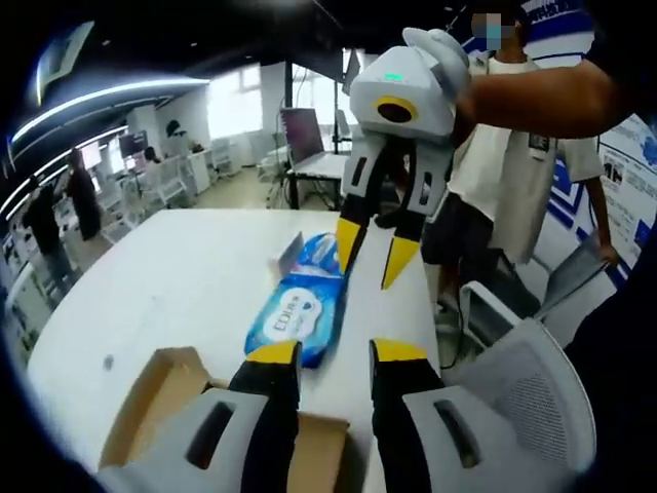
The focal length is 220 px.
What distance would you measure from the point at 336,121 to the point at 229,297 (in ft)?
5.419

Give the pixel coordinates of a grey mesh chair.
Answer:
[524,395]

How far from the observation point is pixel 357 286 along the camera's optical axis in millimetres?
425

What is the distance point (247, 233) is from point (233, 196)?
2.878 metres

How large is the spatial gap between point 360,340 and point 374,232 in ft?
1.123

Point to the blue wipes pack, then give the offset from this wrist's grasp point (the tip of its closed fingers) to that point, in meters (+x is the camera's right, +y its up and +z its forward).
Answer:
[296,316], offset (-0.059, -0.060, 0.190)

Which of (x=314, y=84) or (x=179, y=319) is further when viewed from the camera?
(x=314, y=84)

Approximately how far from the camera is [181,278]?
43.2cm

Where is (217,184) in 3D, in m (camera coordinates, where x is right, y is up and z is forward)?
(-2.395, 1.207, 3.749)

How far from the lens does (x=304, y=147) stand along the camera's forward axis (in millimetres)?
816

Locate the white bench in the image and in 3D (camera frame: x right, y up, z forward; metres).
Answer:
(164, 277), at (-0.451, -0.087, 0.431)

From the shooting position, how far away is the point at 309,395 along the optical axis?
24.1 cm

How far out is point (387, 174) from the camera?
195 mm

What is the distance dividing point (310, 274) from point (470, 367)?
0.306 metres

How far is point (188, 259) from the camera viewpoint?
1.640 ft

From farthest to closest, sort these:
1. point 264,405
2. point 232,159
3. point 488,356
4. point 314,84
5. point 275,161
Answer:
point 232,159 > point 314,84 > point 275,161 > point 488,356 > point 264,405

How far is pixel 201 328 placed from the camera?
323mm

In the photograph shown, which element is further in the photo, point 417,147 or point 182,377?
point 182,377

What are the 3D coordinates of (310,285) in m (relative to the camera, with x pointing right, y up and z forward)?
(-0.045, -0.071, 0.372)

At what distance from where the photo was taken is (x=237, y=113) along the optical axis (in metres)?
3.940

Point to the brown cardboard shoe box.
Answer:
(153, 406)
